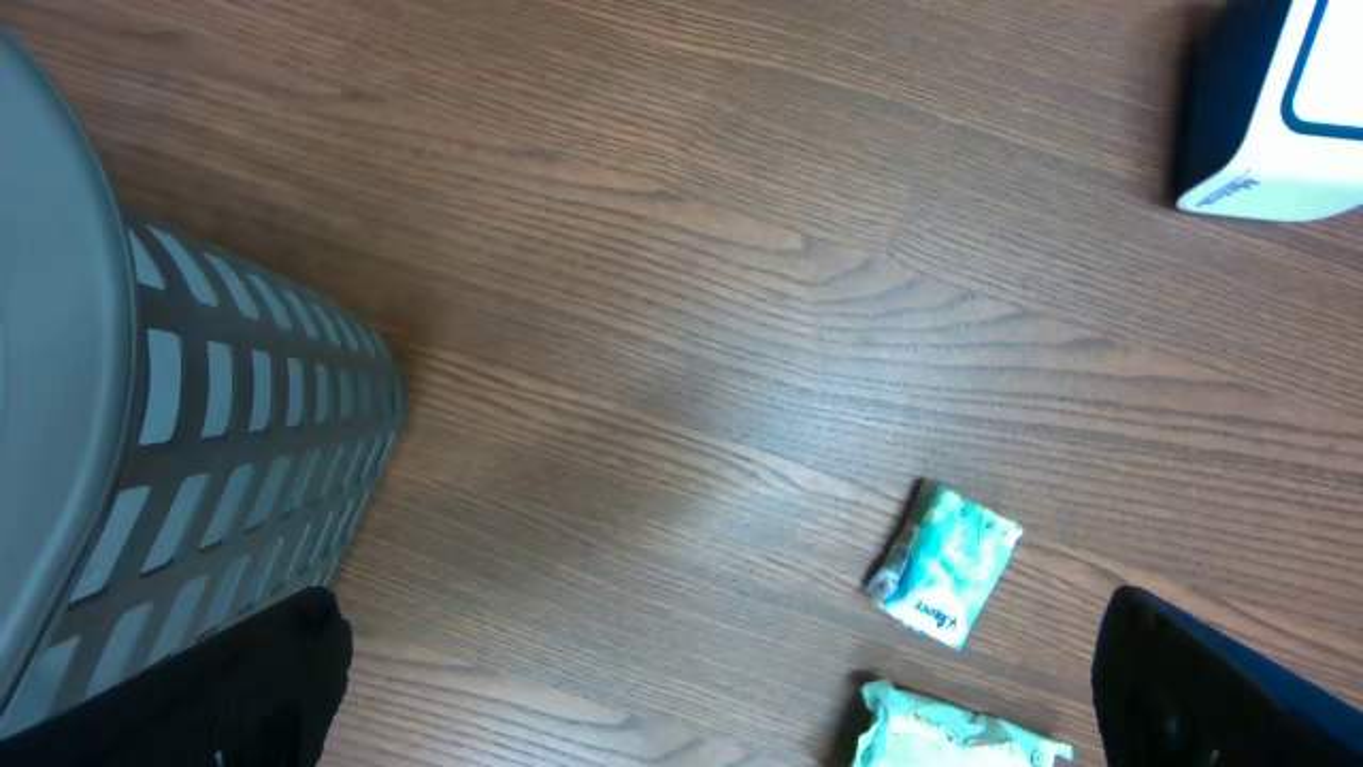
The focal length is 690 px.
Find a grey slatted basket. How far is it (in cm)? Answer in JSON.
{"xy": [205, 390], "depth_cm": 17.4}
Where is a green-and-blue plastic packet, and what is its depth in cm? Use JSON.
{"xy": [925, 733], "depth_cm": 35.1}
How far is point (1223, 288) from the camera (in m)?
0.393
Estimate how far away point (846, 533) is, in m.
0.386
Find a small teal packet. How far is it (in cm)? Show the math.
Location: (929, 586)
Edge pixels: (910, 624), (975, 505)
Apparent size = sqrt((975 - 910)^2 + (624 - 505)^2) = 136 px
True size ≈ 7.0 cm
Distance from the camera = focal length * true size / apparent size = 690 * 7.0 / 136 = 35.5 cm
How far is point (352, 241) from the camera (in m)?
0.384
